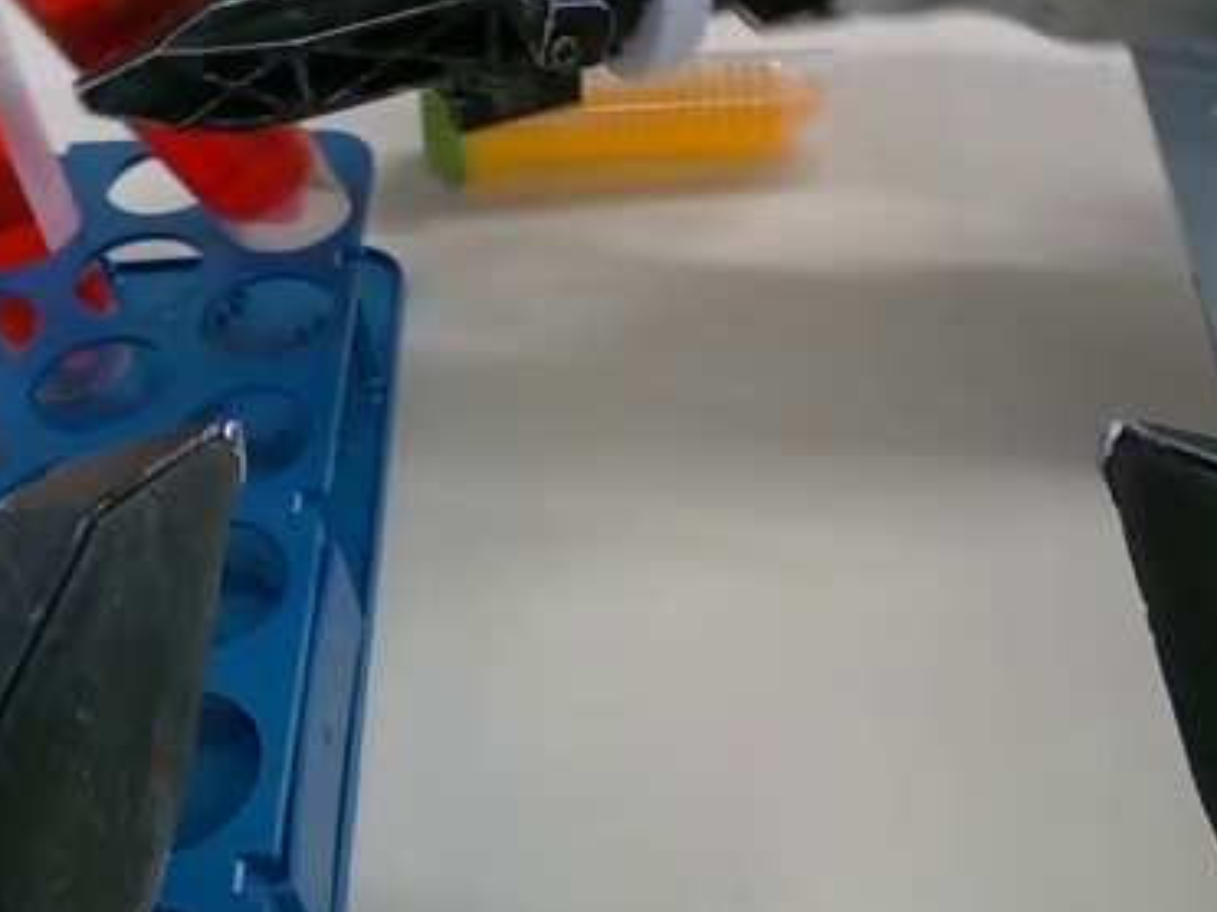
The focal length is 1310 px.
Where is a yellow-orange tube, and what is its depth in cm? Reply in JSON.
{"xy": [624, 129], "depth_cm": 36.4}
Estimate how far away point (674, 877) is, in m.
0.22
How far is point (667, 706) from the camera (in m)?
0.25
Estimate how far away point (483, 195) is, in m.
0.36
